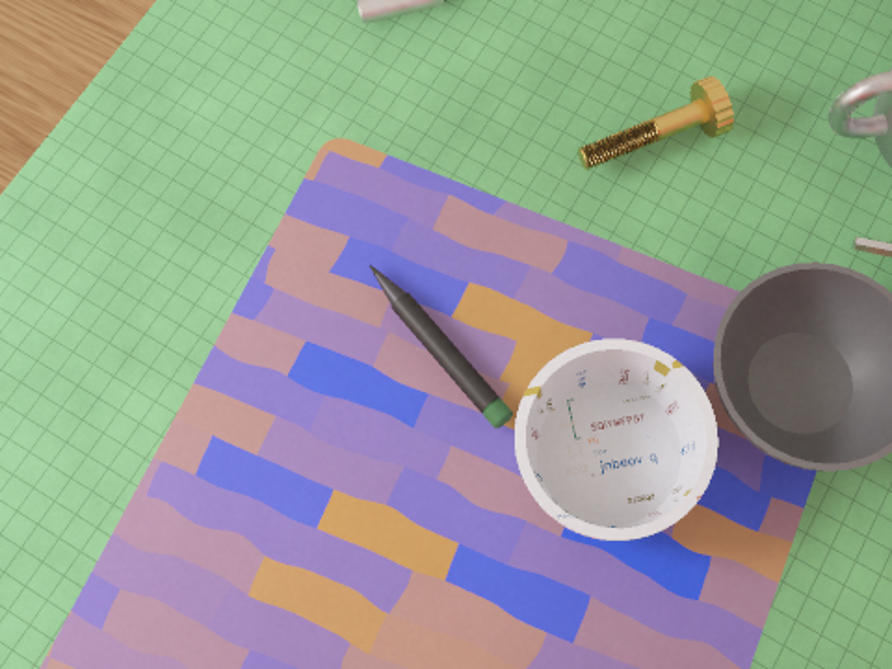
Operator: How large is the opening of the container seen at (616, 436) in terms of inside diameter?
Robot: Roughly 0.075 m
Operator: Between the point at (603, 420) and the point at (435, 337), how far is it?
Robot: Roughly 0.086 m
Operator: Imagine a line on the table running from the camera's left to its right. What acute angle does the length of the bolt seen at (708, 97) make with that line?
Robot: Roughly 22°
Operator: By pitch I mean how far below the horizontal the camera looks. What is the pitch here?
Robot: Roughly 72°
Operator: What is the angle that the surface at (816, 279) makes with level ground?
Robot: Roughly 76°
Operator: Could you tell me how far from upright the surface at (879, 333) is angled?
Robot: Roughly 27°
